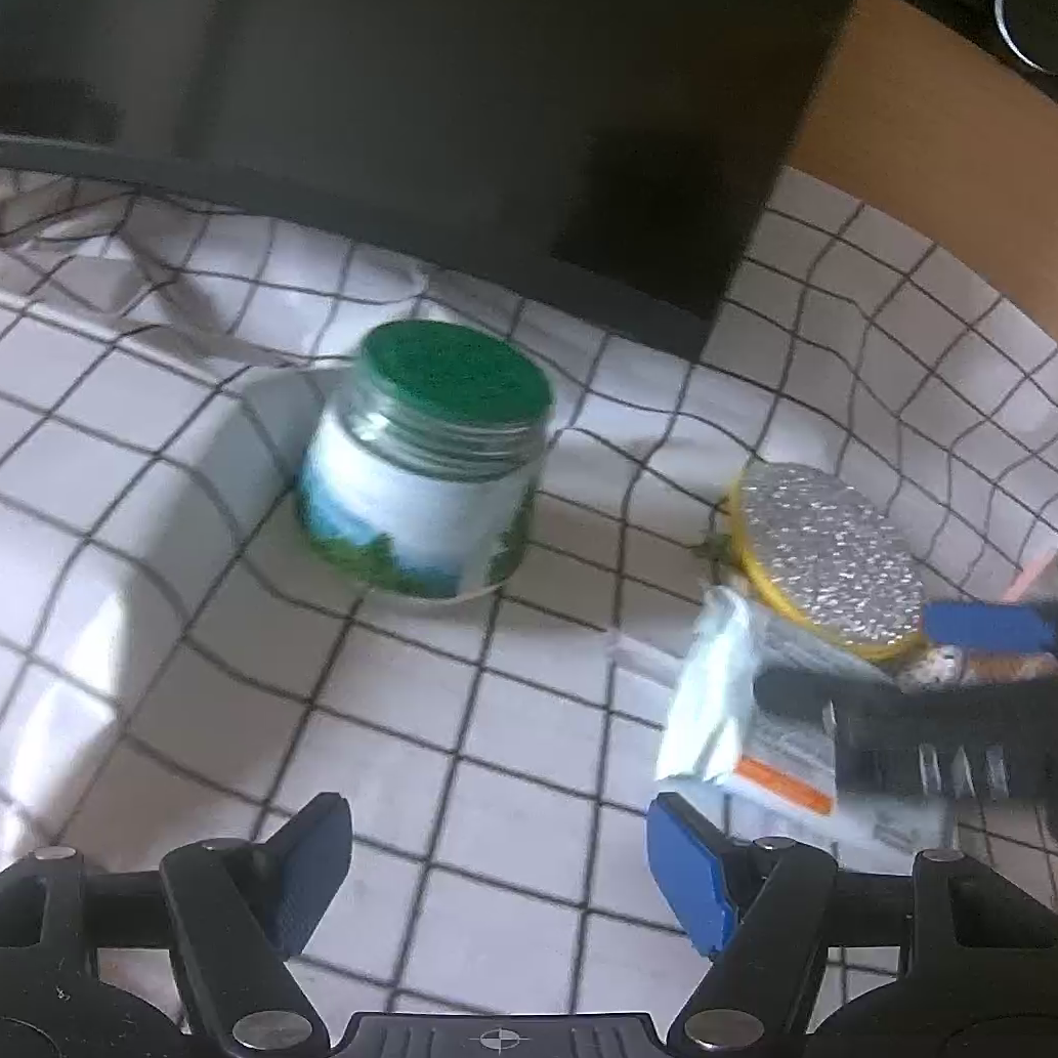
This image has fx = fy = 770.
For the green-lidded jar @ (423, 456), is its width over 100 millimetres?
no

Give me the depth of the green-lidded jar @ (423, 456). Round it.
It's about 22 centimetres away.

